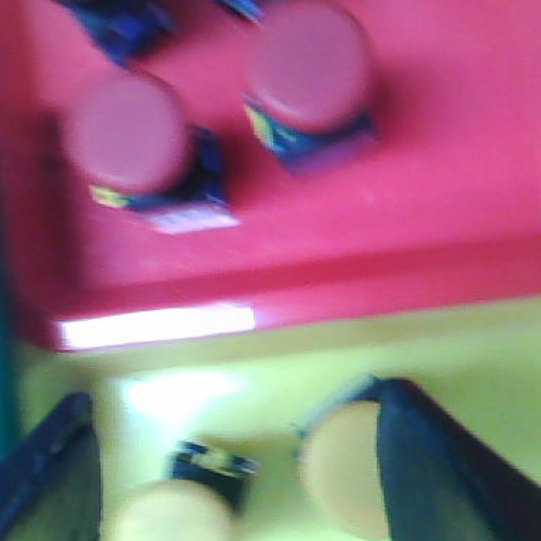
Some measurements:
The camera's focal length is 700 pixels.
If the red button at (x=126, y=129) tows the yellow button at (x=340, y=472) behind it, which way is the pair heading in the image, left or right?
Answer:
left
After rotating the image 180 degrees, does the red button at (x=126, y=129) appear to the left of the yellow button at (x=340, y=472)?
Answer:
no
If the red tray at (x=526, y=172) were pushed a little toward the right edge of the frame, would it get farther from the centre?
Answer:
yes
